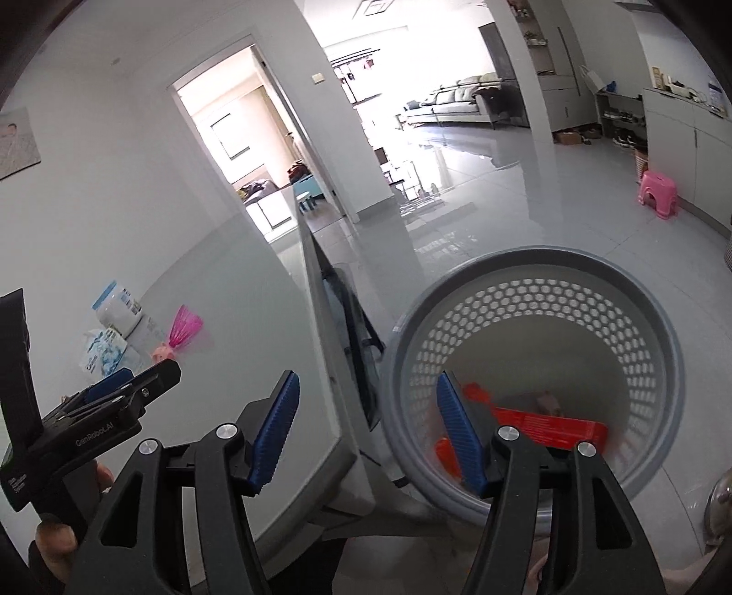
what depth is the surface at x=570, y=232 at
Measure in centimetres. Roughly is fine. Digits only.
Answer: 125
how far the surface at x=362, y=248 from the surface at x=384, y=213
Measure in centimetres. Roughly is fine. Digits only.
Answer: 53
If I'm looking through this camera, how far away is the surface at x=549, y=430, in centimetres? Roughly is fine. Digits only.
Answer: 23
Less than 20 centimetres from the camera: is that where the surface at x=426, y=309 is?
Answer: No.
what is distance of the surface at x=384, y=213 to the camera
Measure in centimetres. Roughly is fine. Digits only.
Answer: 232
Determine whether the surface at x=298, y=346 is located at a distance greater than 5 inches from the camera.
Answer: Yes.
